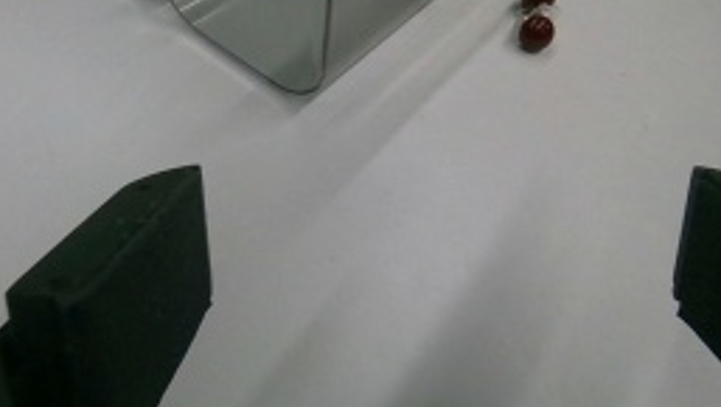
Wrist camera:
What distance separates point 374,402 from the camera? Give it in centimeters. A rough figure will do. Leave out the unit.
13

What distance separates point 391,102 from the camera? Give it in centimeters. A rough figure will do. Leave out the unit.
18

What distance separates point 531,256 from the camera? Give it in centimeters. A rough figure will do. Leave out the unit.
15

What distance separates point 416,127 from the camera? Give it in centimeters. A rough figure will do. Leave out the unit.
17

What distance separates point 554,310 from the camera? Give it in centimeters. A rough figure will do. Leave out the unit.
15

